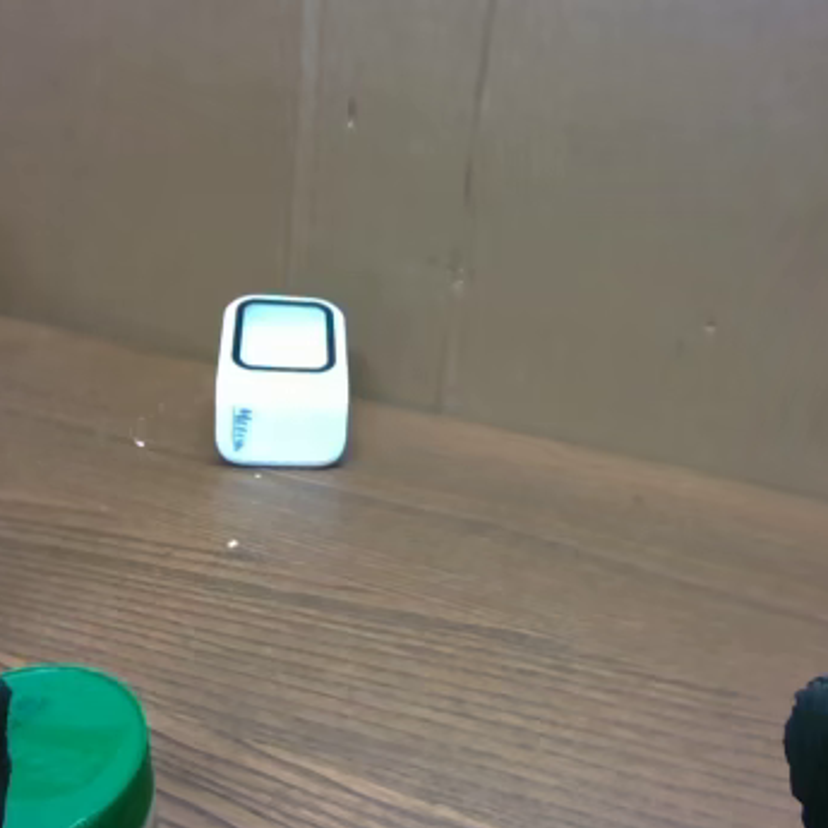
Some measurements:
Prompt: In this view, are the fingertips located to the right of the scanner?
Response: Yes.

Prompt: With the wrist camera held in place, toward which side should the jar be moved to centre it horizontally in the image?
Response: right

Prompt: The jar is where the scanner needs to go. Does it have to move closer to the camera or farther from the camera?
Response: closer

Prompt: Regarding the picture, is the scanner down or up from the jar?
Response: up

